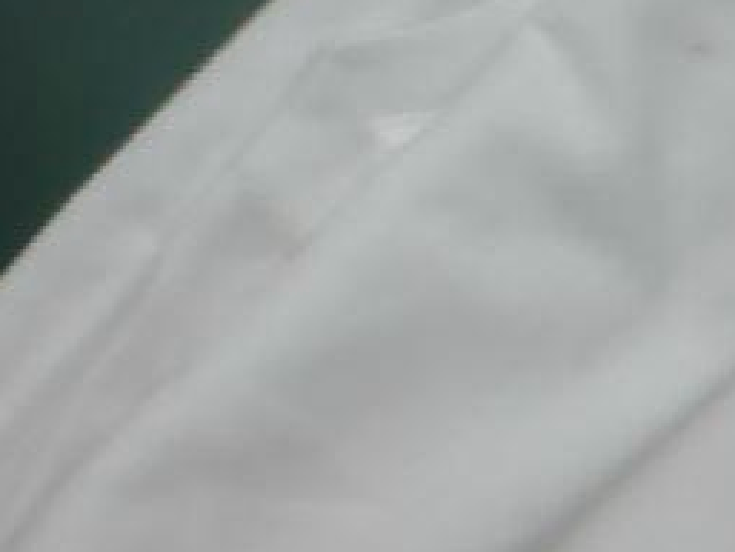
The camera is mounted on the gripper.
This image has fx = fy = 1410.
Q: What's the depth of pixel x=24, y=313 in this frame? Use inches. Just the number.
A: 10.4
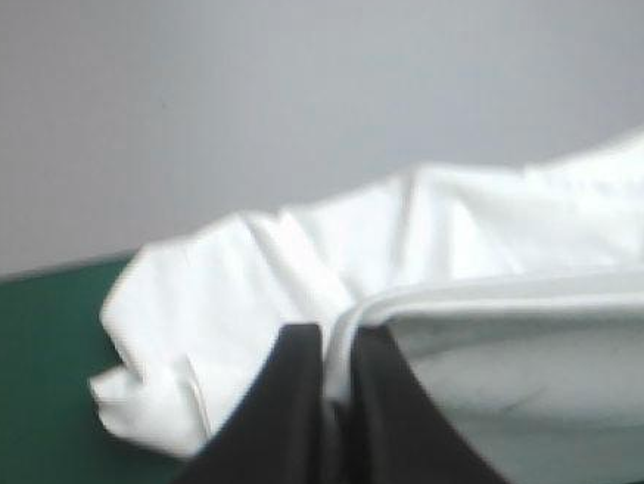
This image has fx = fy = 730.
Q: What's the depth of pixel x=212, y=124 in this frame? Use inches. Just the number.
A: 60.4
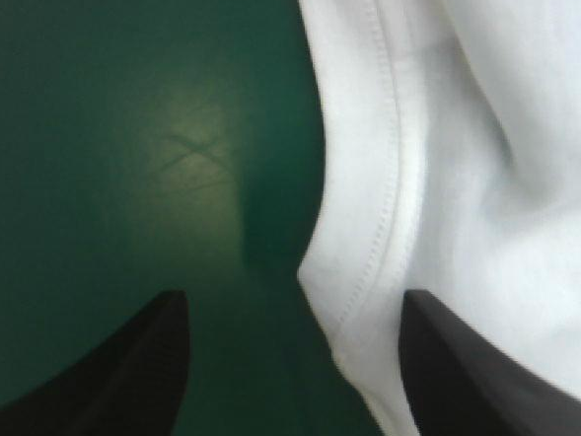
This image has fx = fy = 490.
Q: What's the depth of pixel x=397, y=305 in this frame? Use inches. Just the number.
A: 5.1
